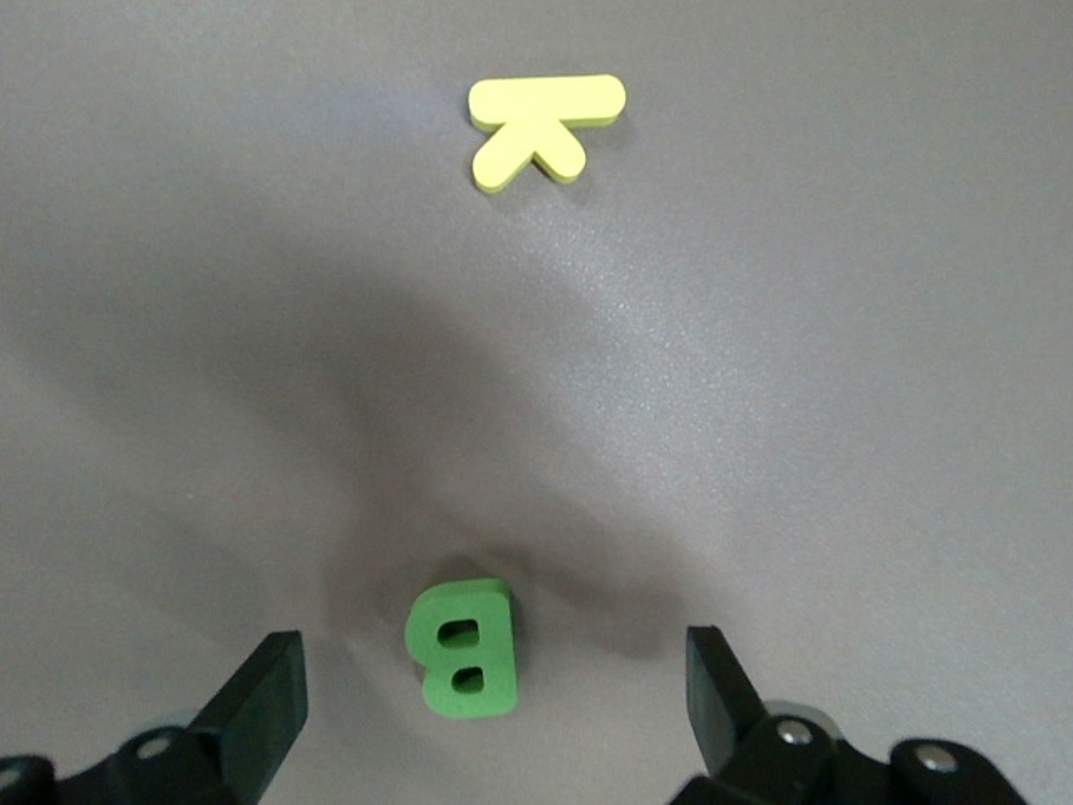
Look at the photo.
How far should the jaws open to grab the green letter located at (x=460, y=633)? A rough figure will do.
approx. 0.02 meters
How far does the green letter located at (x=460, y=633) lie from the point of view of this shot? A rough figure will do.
approx. 0.15 meters
